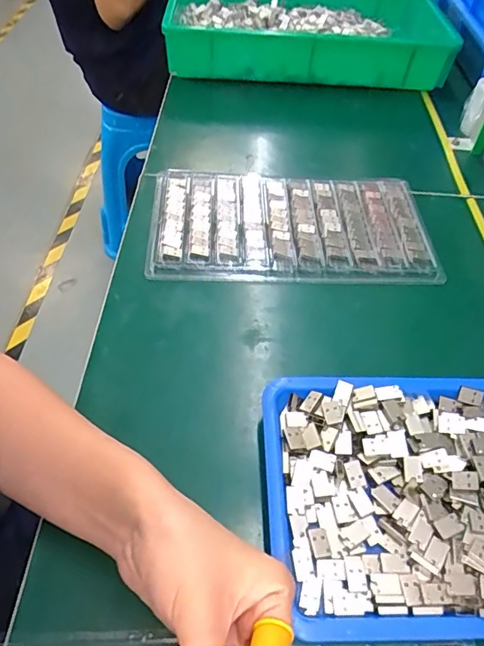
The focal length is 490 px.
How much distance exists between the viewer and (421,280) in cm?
49.5

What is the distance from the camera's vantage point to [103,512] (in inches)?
10.64

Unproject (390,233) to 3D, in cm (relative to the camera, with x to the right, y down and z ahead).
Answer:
(16.1, -9.7, 53.2)

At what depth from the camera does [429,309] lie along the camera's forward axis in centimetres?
47.7

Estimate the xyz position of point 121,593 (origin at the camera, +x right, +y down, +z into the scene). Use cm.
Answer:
(-7.7, 17.2, 31.2)

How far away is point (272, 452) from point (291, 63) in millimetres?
658

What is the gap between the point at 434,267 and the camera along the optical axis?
1.618 feet

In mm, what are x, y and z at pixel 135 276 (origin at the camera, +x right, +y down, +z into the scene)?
(-104, -45, 477)

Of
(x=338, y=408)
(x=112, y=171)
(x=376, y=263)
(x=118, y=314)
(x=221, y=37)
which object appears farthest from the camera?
(x=112, y=171)

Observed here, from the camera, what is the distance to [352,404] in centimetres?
37.2

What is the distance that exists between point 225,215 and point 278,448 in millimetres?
279

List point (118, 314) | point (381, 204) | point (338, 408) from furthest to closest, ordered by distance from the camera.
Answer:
point (381, 204)
point (118, 314)
point (338, 408)

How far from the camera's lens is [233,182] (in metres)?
0.554

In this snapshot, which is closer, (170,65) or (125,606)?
(125,606)

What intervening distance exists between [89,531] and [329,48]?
732 millimetres

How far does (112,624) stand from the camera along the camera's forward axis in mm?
295

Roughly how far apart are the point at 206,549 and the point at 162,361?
0.208 m

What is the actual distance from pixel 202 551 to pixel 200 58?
2.408 feet

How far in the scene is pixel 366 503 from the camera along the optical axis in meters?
0.337

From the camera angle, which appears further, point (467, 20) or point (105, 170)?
point (105, 170)

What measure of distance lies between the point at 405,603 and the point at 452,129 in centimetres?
68.7

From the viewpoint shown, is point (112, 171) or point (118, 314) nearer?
point (118, 314)

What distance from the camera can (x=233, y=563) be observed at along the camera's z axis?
23.9cm
